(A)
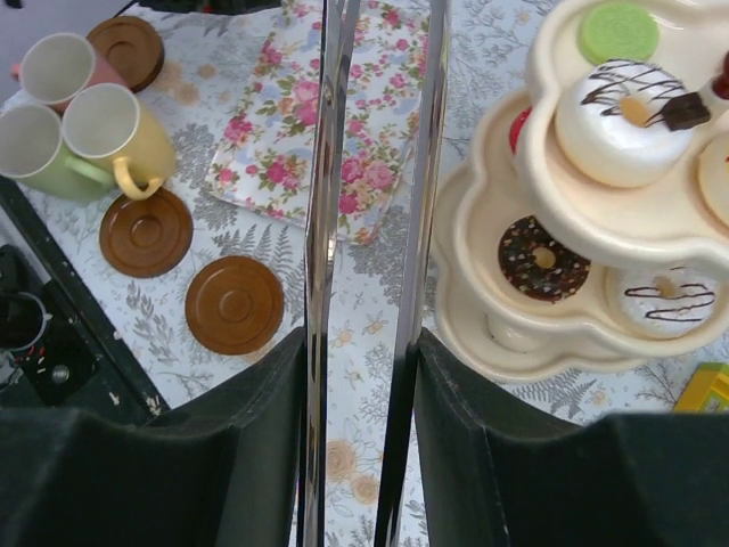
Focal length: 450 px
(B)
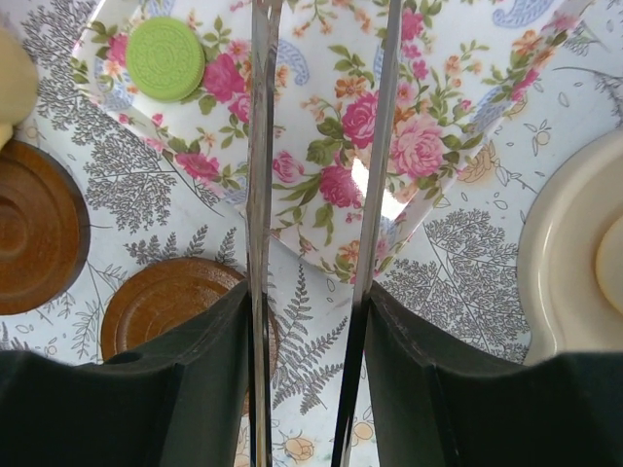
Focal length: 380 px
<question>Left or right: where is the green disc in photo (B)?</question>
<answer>left</answer>
